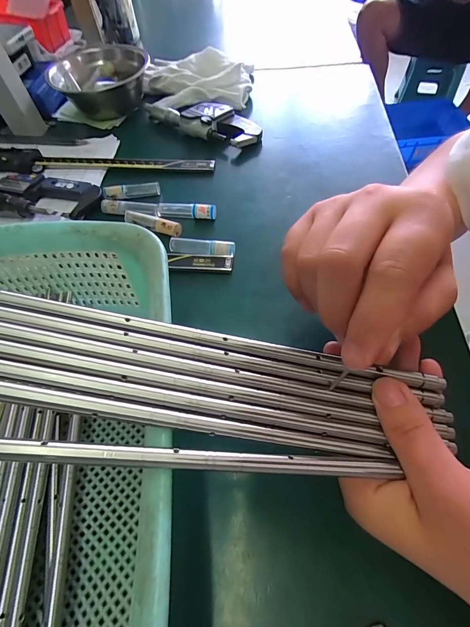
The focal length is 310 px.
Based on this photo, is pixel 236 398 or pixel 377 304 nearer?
pixel 377 304

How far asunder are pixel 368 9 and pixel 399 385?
1.62m

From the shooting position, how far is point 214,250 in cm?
27.7

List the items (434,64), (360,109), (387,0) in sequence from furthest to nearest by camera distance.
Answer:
(434,64)
(387,0)
(360,109)

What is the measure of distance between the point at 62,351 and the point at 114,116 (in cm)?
39.0

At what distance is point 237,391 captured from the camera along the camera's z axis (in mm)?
147

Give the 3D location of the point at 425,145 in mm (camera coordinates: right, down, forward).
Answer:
(745, -659, 1231)

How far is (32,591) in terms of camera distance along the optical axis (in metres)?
0.17

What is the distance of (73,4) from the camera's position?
0.50m

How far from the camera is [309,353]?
16.2cm

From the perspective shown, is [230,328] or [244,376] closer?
[244,376]

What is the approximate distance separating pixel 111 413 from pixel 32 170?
352 mm

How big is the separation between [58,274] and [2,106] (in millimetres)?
285

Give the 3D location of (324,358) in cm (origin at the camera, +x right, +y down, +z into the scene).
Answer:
(4.6, 2.3, 16.2)

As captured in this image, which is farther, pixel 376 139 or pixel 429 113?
pixel 429 113

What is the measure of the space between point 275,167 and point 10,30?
1.174 ft

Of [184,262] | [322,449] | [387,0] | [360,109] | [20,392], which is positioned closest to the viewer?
[20,392]

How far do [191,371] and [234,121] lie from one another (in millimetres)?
342

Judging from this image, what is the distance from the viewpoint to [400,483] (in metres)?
0.14

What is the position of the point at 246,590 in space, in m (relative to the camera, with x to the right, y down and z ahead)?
(0.006, 0.145, 0.164)

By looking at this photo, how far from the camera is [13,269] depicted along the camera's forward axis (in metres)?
0.22

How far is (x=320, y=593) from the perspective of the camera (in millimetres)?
161

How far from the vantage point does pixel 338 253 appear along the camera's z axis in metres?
0.13
